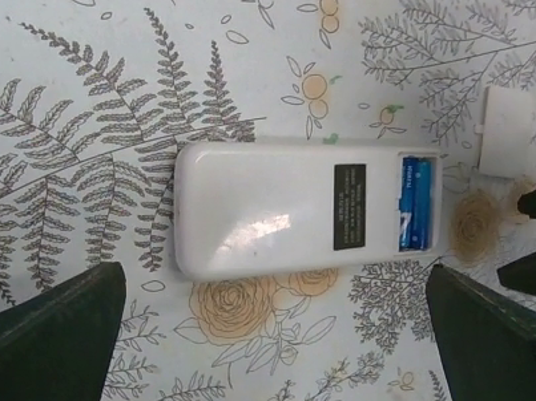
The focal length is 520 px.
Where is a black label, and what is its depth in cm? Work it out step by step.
Pixel: (349, 179)
Endpoints: (349, 165), (349, 247)
Span in the image = 247 - 165 = 82 px
Real span ≈ 3.6 cm
Distance from the camera = focal length × real span / span in the image = 520 × 3.6 / 82 = 22.8 cm
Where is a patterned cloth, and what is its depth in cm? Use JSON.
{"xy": [61, 36], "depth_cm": 18.1}
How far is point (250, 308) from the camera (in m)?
0.229
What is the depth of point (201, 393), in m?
0.222
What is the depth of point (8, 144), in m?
0.177
